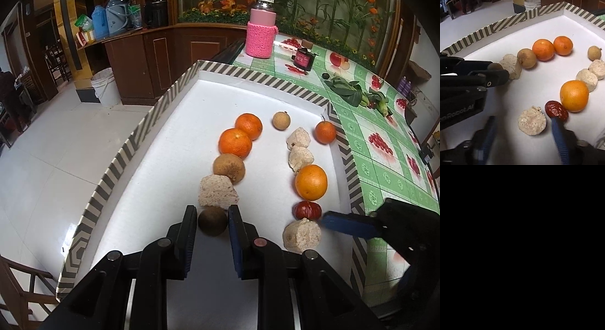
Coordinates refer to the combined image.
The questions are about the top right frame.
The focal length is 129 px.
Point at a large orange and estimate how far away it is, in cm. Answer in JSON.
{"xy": [574, 96], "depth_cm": 12.1}
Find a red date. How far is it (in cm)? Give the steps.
Location: (557, 111)
Edge pixels: (544, 107), (568, 113)
Apparent size = √((568 - 544)² + (113 - 107)²) = 25 px
Actual size ≈ 2.6 cm
Depth = focal length × actual size / apparent size = 129 × 2.6 / 25 = 13.4 cm
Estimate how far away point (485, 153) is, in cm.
6.9
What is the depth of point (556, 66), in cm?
18.0
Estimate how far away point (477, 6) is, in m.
2.98
